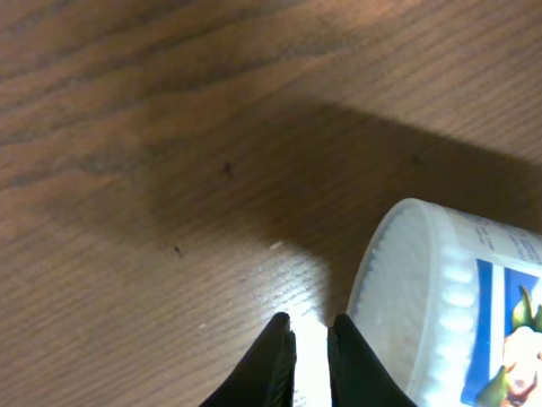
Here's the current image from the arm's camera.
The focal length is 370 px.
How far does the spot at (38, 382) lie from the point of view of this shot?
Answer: approximately 0.158 metres
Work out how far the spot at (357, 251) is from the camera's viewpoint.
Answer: approximately 0.145 metres
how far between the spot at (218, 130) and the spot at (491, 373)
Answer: approximately 0.116 metres
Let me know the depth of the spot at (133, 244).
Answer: approximately 0.149 metres
